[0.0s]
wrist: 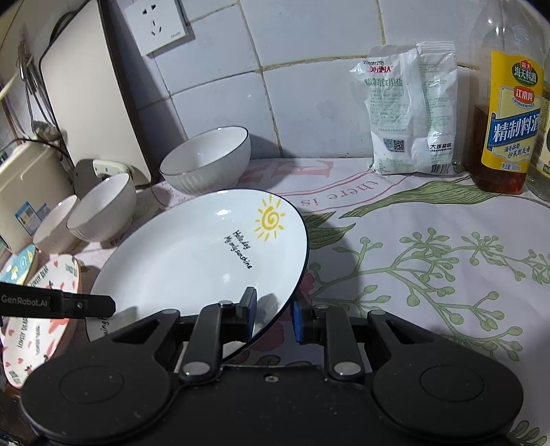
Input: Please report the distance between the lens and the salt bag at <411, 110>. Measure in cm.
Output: 20.4 centimetres
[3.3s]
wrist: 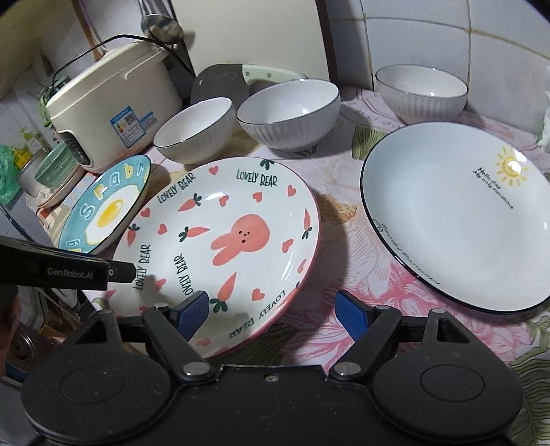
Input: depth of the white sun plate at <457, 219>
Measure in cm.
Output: 17.1 centimetres
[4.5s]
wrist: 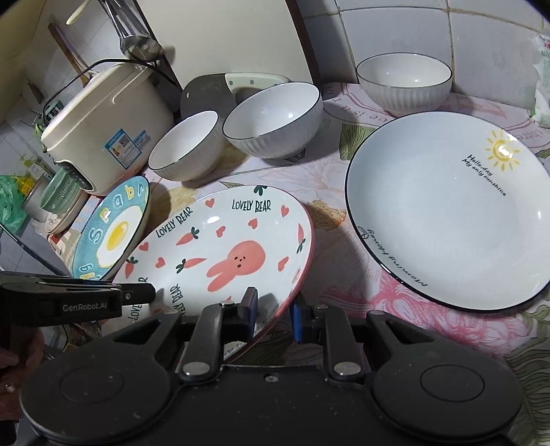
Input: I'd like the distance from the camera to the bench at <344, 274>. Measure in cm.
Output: 19.0 centimetres
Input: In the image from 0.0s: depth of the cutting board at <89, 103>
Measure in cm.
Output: 30.9 centimetres
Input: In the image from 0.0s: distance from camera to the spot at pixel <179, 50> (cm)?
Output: 25.8 centimetres
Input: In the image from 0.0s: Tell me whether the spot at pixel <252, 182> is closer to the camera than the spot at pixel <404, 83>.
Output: no
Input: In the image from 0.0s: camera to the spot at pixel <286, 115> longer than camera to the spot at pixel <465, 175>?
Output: yes
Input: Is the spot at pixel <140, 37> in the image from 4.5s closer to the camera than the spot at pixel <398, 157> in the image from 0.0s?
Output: no
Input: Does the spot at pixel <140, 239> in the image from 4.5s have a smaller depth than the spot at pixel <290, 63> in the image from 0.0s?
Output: no
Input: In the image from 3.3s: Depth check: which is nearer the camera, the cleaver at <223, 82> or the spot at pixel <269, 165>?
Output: the spot at pixel <269, 165>
